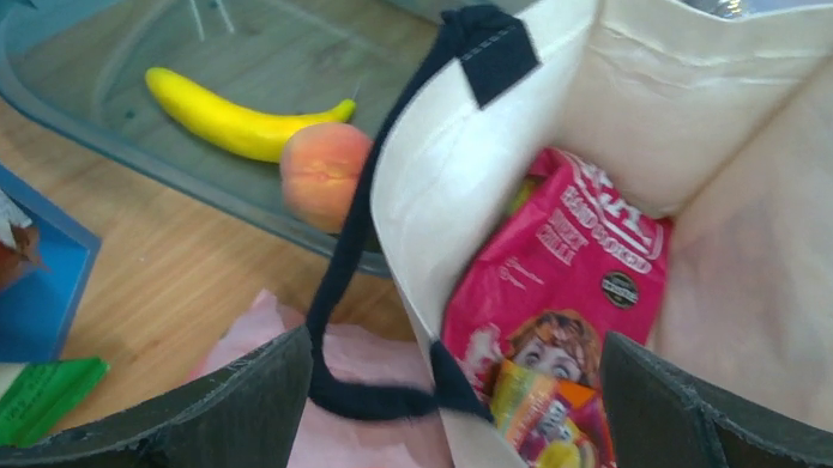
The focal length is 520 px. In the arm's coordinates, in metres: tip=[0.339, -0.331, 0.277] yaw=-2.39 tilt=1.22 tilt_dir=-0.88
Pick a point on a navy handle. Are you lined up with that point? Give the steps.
Navy handle: pixel (482, 38)
Spot straight below the gripper: (439, 358)
Error right in the image ~ 0.018 m
Error up in the image ~ 0.149 m
Image right, in the arm's axes = (cos(yaw), sin(yaw)) = (cos(-2.39), sin(-2.39)) = (-0.731, -0.683)
Image up, in the arm's axes = (-sin(yaw), cos(yaw)) = (0.683, -0.731)
Move = error right * image right + error up * image up = 0.018 * (-0.731, -0.683) + 0.149 * (0.683, -0.731) = (0.089, -0.121) m
Goal = tip + move = (0.339, -0.331) + (0.089, -0.121) = (0.428, -0.452) m
Distance to move = sqrt(0.089**2 + (-0.121)**2) = 0.150 m
Lined up (within 0.02 m)? 0.150 >= 0.02, so no
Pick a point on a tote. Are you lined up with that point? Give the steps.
Tote: pixel (761, 125)
Spot straight below the gripper: (439, 358)
Error right in the image ~ 0.205 m
Error up in the image ~ 0.162 m
Image right, in the arm's axes = (cos(yaw), sin(yaw)) = (cos(-2.39), sin(-2.39)) = (-0.731, -0.683)
Image up, in the arm's axes = (-sin(yaw), cos(yaw)) = (0.683, -0.731)
Move = error right * image right + error up * image up = 0.205 * (-0.731, -0.683) + 0.162 * (0.683, -0.731) = (-0.039, -0.258) m
Goal = tip + move = (0.339, -0.331) + (-0.039, -0.258) = (0.300, -0.589) m
Distance to move = sqrt((-0.039)**2 + (-0.258)**2) = 0.261 m
Lined up (within 0.02 m)? 0.261 >= 0.02, so no
